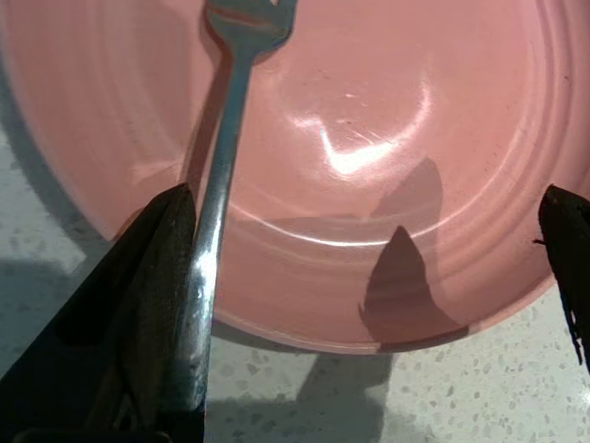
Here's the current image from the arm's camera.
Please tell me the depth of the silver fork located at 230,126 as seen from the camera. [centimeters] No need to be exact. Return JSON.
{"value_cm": 14}

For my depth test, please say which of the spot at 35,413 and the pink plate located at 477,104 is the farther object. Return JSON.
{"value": "pink plate located at 477,104"}

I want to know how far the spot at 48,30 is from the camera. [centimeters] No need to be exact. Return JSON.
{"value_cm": 13}

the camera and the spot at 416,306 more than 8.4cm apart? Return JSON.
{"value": true}

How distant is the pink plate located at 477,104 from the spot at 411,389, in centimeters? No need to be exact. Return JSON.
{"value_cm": 10}

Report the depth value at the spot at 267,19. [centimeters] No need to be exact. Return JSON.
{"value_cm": 15}

